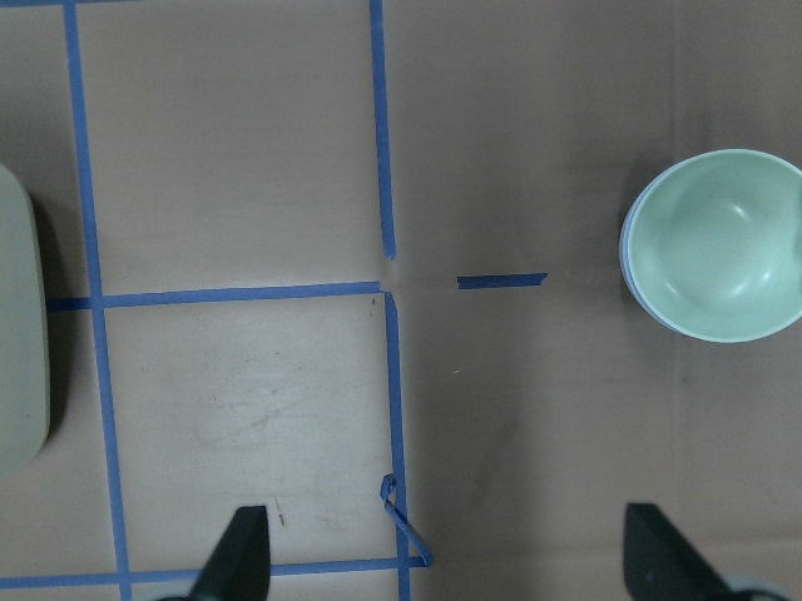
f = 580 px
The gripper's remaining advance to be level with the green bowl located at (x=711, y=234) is 31.9 cm.
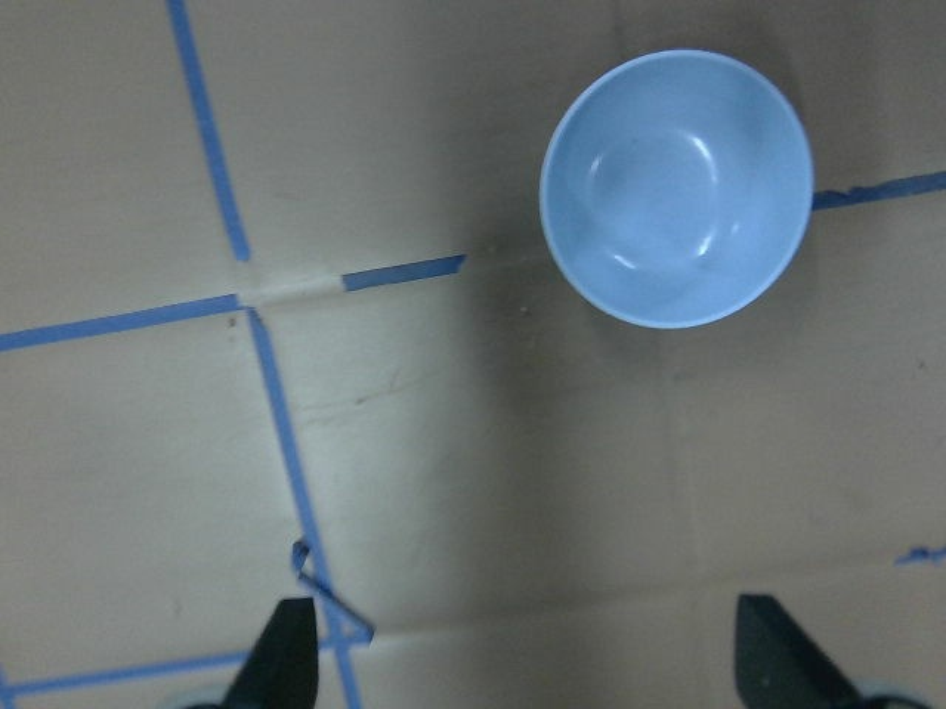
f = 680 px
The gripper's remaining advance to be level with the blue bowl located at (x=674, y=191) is 24.2 cm.
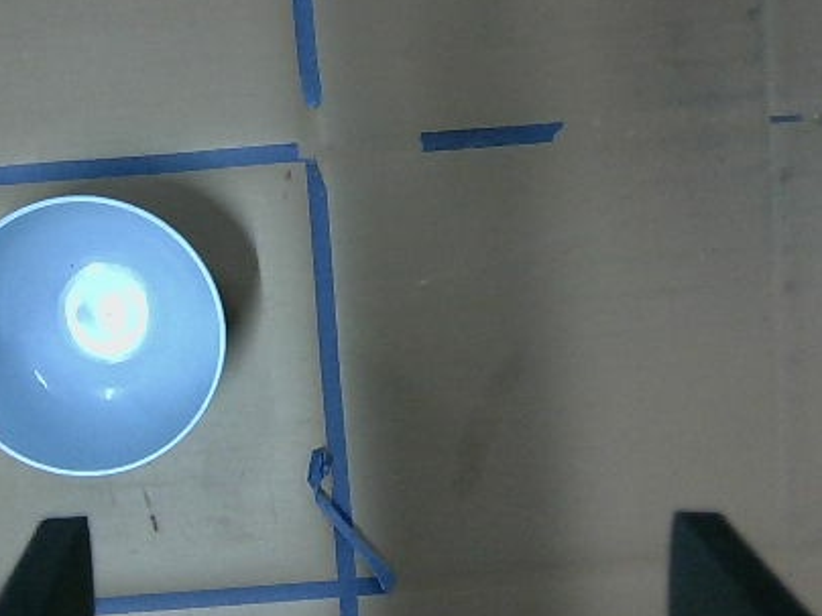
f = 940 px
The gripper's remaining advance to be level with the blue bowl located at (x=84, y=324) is 33.7 cm.
